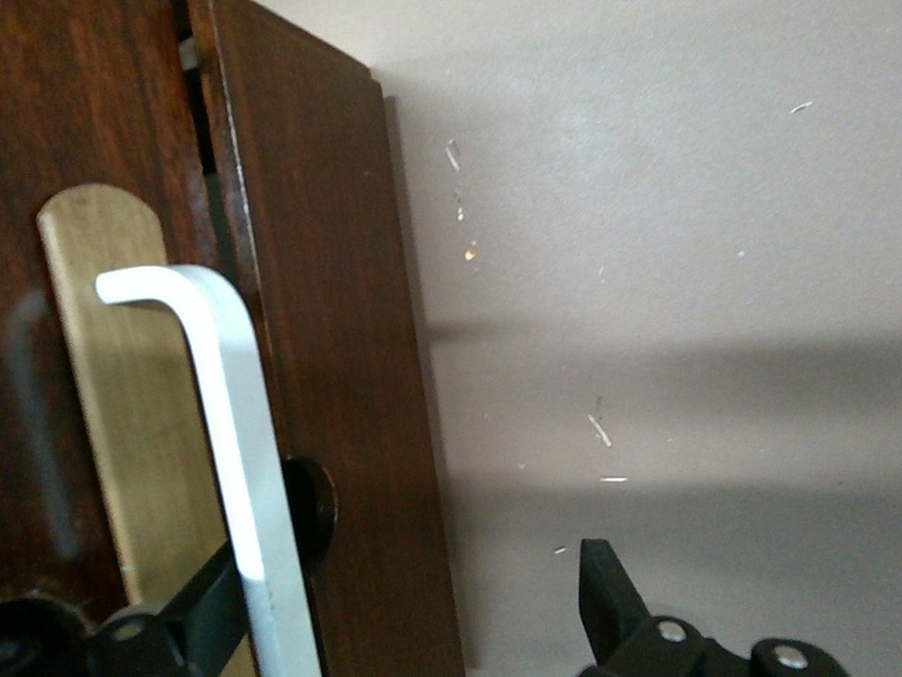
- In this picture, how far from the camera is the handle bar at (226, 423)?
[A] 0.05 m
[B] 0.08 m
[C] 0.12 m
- [C] 0.12 m
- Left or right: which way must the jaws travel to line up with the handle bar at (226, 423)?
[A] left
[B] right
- [A] left
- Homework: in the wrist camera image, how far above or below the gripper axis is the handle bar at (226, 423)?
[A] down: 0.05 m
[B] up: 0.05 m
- [B] up: 0.05 m
